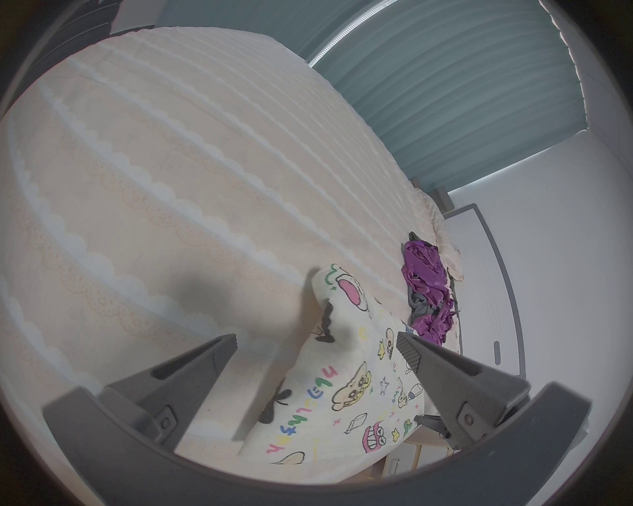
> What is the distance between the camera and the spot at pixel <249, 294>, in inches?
5.6
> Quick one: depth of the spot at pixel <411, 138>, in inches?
47.6
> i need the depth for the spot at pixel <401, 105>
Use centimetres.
99.5
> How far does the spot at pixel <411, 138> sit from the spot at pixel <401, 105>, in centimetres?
31.5
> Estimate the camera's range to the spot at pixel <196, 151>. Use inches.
5.6
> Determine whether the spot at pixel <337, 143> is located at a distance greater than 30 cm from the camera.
Yes.
